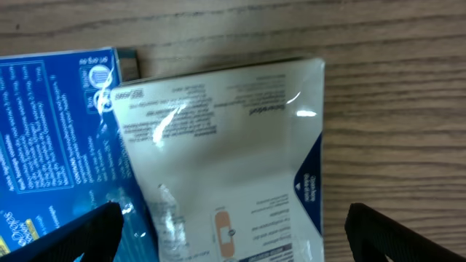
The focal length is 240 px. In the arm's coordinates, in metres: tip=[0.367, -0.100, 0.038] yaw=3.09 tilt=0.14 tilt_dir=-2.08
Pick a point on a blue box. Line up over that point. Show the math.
Blue box: pixel (67, 173)
Spot straight below the gripper: (229, 206)
Offset right in the picture ≈ -0.071 m
Offset up in the picture ≈ 0.012 m
Picture right, in the arm's axes = (cos(yaw), sin(yaw)) = (cos(3.09), sin(3.09)) = (-0.999, 0.052)
Picture up, in the arm's axes = (-sin(yaw), cos(yaw)) = (-0.052, -0.999)
Move = offset right × picture right + offset up × picture up = -0.071 × (-0.999, 0.052) + 0.012 × (-0.052, -0.999) = (0.070, -0.016) m
Target = tip + move = (0.367, -0.100) + (0.070, -0.016) = (0.437, -0.116) m
Distance to move = √(0.070² + (-0.016)²) = 0.072 m
Lined up already (within 0.02 m)? 0.072 ≥ 0.02, so no
